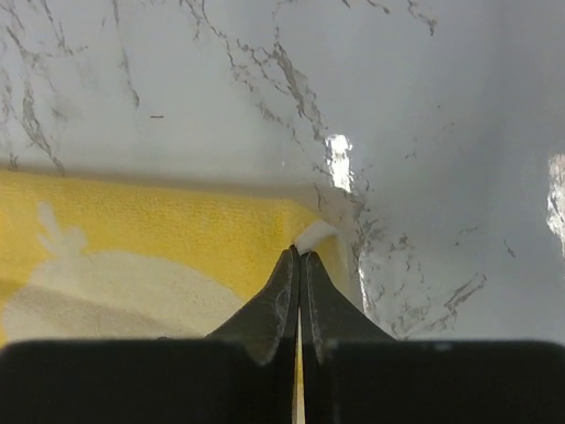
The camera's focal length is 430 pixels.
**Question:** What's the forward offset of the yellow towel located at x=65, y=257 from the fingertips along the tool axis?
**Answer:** 1.6 in

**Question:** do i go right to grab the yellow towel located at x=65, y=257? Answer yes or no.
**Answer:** no

